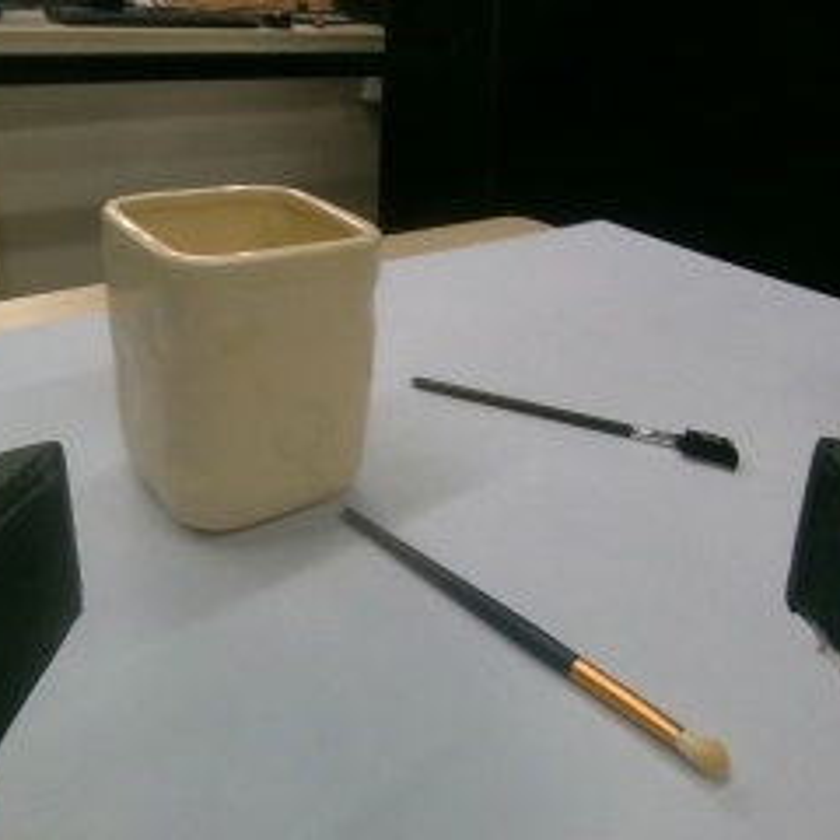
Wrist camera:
- the cup located at (236, 264) grip opening (inches): 3.7
- true length of the cup located at (236, 264) (inches): 5.3
- camera depth of the brush located at (701, 750) (inches): 8.3
